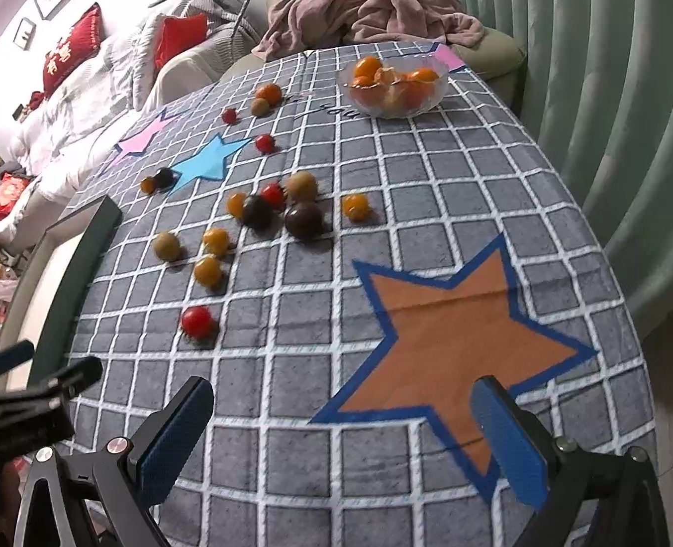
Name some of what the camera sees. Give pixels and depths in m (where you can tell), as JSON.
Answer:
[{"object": "pink blanket", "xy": [362, 6]}, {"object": "orange star", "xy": [453, 330], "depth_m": 0.159}, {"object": "green curtain", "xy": [621, 101]}]

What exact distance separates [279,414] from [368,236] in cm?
12.9

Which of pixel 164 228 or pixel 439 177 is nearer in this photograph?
pixel 439 177

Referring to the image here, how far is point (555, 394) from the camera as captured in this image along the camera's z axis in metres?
0.122

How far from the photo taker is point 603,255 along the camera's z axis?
15.5cm

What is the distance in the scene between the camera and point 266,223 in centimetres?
23.5

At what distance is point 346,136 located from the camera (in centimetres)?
29.2

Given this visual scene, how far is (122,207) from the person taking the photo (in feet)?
1.104

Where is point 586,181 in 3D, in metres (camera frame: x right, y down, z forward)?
(0.622, -0.243, 0.551)

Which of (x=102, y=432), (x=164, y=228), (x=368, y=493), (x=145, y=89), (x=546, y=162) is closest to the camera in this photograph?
(x=368, y=493)

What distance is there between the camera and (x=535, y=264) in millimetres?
169

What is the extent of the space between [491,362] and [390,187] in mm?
152

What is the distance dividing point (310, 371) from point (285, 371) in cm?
1.5

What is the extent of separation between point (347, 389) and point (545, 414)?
0.109 metres

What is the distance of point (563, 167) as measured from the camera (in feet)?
2.055

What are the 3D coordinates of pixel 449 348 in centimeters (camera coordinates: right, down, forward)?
(6.1, 4.0, 15.4)

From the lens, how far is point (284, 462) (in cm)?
13.5

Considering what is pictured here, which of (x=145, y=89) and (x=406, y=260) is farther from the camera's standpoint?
(x=145, y=89)
